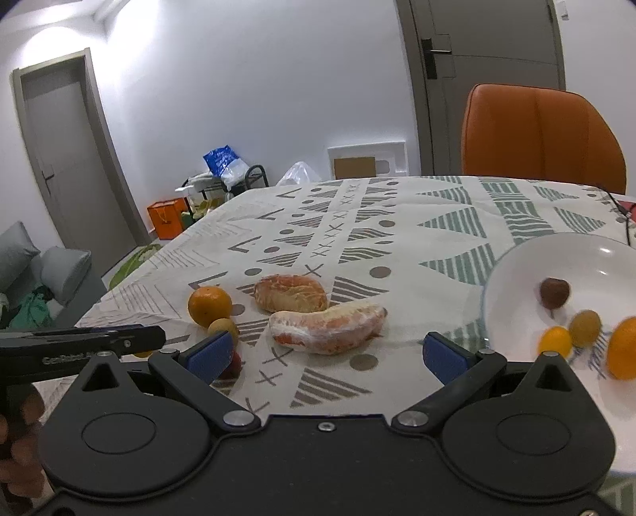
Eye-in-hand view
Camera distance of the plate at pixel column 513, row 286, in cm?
17.6 cm
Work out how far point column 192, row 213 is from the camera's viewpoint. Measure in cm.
203.8 cm
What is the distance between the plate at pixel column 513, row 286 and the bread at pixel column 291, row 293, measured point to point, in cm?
17.1 cm
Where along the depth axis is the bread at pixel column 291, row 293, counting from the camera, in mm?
241 mm
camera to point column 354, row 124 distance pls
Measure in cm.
153.7 cm
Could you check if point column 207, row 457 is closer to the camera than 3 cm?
Nope
